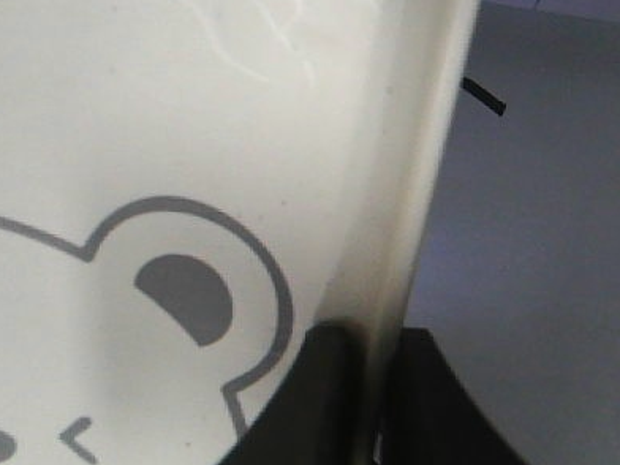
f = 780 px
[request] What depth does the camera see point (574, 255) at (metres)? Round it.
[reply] 1.03 metres.
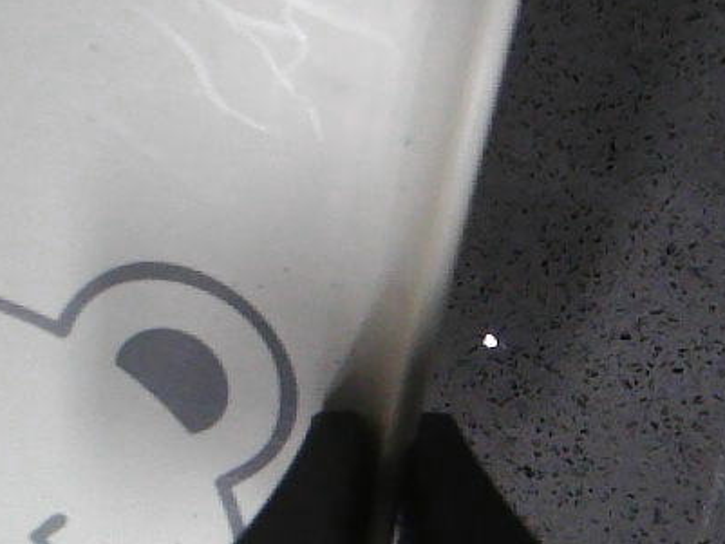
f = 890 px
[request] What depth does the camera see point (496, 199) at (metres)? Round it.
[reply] 0.25 metres.
